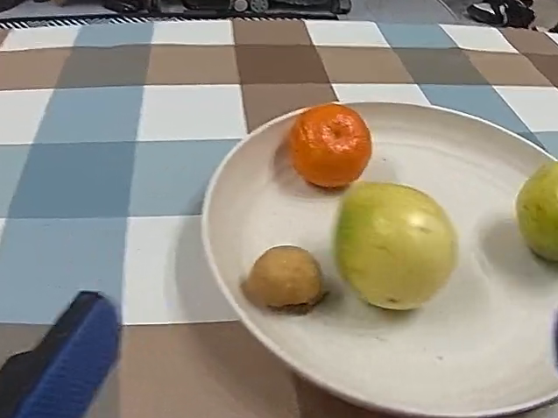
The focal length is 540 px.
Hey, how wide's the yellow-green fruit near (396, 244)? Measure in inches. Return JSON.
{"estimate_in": 2.4}
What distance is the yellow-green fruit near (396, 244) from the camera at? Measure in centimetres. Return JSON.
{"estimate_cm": 25.2}
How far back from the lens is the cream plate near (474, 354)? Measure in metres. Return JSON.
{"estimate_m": 0.251}
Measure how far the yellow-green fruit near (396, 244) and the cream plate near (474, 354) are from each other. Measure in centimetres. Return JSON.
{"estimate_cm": 7.2}
